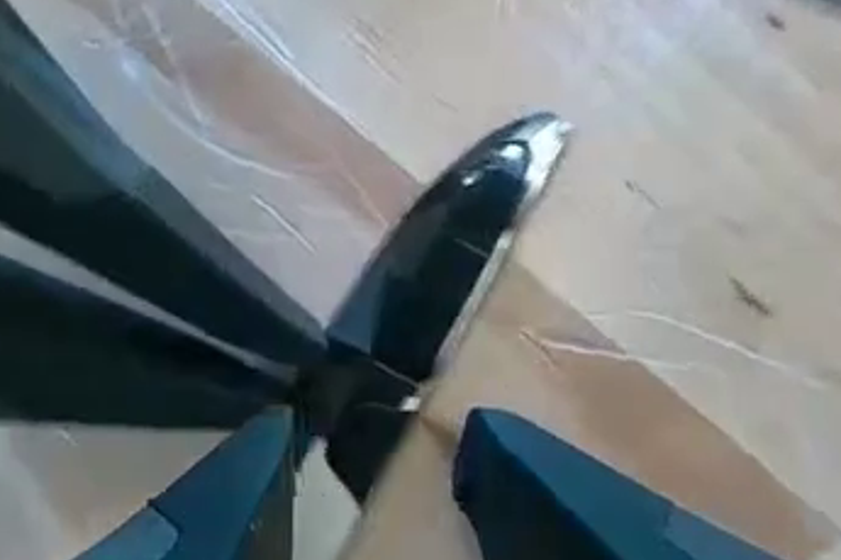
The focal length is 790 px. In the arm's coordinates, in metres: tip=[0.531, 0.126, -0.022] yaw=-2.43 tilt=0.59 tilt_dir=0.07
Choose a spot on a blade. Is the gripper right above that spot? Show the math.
Blade: at (432, 286)
Where the gripper would land: (401, 442)
Error right in the image ≈ 0.010 m
Error up in the image ≈ 0.021 m
Image right, in the arm's axes = (cos(yaw), sin(yaw)) = (cos(-2.43), sin(-2.43)) = (-0.757, -0.653)
Image up, in the arm's axes = (-sin(yaw), cos(yaw)) = (0.653, -0.757)
Move = error right × image right + error up × image up = 0.010 × (-0.757, -0.653) + 0.021 × (0.653, -0.757) = (0.006, -0.022) m
New position = tip + move = (0.531, 0.126) + (0.006, -0.022) = (0.537, 0.104) m
Length of the move = √(0.006² + (-0.022)²) = 0.023 m
Lined up (within 0.02 m)? 0.023 ≥ 0.02, so no
